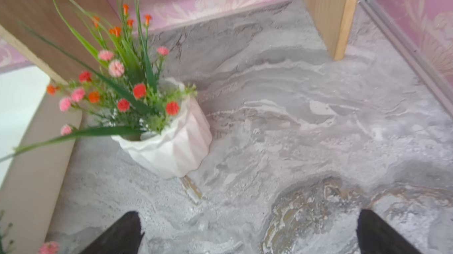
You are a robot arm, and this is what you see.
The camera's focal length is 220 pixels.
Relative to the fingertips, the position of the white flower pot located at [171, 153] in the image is higher.
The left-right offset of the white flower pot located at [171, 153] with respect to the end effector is 7.8 centimetres left.
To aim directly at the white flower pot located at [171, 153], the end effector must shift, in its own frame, down.
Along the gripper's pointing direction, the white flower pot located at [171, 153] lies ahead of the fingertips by 11.7 centimetres.
